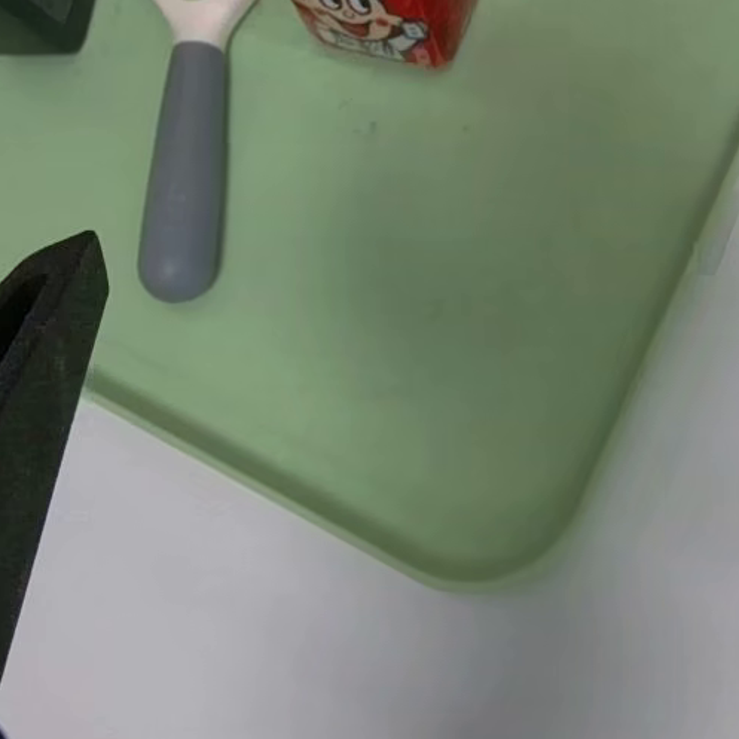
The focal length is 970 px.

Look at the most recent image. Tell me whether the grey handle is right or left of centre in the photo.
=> Left
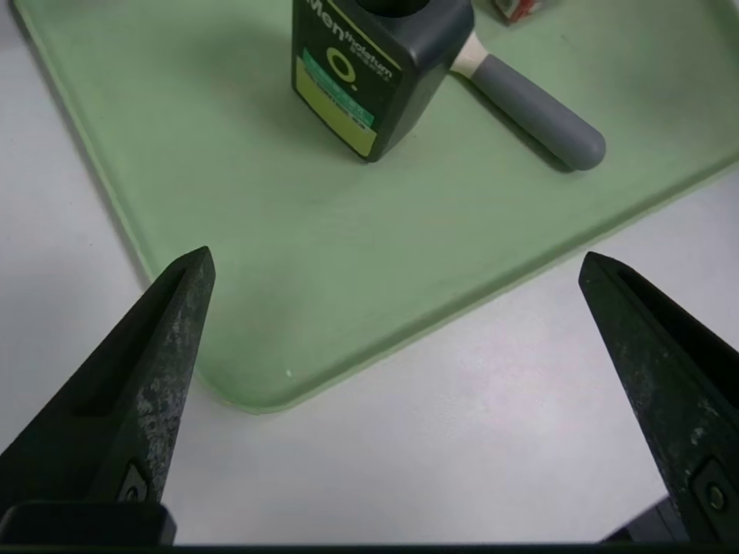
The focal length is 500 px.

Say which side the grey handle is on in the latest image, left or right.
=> Right
